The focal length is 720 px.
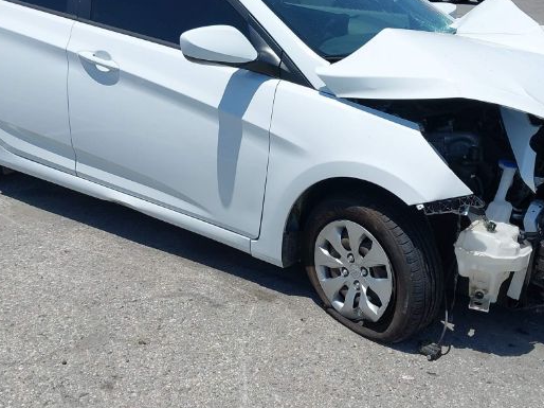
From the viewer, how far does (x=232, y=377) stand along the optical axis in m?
3.13

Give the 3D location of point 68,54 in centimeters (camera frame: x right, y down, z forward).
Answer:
(-112, -82, 397)

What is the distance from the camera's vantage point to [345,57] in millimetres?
3361

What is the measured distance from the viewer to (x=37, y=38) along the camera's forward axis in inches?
162

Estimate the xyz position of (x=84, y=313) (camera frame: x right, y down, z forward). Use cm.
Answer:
(-91, 53, 359)

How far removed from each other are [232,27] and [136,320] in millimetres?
1474

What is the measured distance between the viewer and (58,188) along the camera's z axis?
521cm

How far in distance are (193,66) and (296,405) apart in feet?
5.48

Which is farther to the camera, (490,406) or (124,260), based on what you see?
(124,260)

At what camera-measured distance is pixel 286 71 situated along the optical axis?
10.9ft

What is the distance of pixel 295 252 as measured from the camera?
359cm

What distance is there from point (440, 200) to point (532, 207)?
519mm

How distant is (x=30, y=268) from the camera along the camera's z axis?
158 inches

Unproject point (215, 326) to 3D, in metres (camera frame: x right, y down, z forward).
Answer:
(-0.27, 0.58, 3.49)

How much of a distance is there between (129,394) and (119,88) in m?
1.60

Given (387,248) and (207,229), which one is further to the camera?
(207,229)

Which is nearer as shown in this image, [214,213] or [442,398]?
[442,398]

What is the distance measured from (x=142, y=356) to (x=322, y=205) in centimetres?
105

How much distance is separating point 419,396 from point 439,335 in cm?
51

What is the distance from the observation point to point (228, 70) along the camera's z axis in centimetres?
347

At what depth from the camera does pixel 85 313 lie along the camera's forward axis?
3.59 meters
